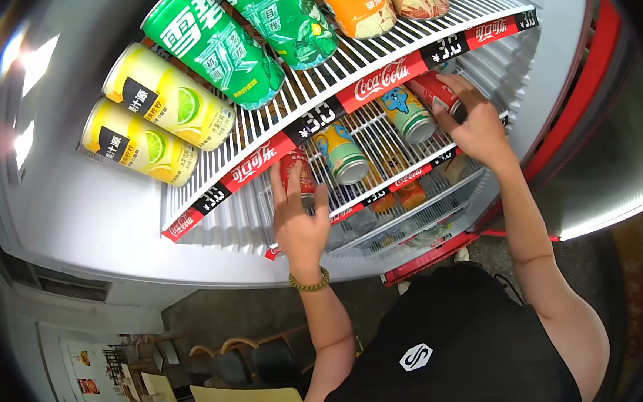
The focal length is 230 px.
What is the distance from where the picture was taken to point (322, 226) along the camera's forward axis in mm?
340

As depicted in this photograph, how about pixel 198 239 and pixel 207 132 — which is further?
pixel 198 239

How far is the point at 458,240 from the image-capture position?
105.3 cm

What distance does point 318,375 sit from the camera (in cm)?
30.7

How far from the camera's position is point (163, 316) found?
244.3 cm

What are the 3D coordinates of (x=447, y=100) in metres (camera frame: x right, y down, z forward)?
(0.178, -0.145, 0.266)

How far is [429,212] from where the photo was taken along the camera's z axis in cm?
96.0

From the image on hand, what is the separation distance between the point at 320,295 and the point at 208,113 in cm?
32.6

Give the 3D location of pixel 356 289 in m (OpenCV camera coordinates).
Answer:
(0.248, 0.627, 1.508)

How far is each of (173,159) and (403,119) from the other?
305 mm

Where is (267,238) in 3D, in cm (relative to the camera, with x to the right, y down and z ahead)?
(-10.3, 7.2, 42.2)

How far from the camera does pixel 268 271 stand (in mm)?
393

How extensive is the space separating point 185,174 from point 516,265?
531 millimetres

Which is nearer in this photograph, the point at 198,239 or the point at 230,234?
the point at 198,239

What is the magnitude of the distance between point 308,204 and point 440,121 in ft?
0.81

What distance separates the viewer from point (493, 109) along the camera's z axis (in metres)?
0.23

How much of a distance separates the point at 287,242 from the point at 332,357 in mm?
229

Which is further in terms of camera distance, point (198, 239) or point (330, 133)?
point (330, 133)

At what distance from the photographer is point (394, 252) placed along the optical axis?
1.21 m

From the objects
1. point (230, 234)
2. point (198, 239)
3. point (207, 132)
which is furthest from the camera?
point (230, 234)

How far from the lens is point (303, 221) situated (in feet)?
1.10

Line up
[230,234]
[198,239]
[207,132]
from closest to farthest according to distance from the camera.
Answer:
[207,132] < [198,239] < [230,234]

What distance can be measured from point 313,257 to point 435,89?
12.56 inches
